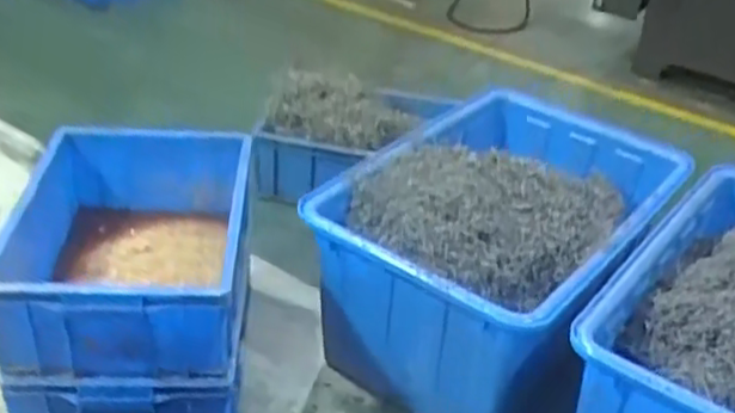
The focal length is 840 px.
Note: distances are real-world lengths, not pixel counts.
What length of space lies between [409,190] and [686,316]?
0.48m

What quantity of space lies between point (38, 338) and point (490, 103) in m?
0.97

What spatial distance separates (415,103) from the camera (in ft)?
6.59

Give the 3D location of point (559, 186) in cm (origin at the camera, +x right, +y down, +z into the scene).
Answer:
(32.9, -3.4, 143.3)

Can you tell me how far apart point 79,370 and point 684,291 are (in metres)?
0.93

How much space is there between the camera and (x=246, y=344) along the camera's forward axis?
60.57 inches

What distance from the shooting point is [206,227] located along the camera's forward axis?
4.951ft

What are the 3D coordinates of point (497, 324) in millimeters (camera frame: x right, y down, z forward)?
(190, 172, 1221)

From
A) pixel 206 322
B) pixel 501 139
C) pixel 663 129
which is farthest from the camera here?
pixel 663 129

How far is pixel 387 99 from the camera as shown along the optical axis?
6.600 feet

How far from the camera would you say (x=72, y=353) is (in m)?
1.21

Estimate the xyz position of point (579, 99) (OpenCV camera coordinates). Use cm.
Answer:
(57.7, -29.2, 229.4)

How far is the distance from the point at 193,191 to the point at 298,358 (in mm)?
380

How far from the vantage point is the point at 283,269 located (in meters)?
1.75

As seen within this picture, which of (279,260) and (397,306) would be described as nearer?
(397,306)

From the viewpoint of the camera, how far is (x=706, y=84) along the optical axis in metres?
2.61

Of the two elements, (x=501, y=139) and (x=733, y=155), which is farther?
(x=733, y=155)

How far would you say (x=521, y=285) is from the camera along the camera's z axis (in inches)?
50.55

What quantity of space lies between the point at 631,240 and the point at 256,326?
0.70m

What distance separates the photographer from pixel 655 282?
1.37m

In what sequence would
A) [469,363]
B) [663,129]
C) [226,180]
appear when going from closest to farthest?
1. [469,363]
2. [226,180]
3. [663,129]

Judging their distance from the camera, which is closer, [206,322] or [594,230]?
[206,322]

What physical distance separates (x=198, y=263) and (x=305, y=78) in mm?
701
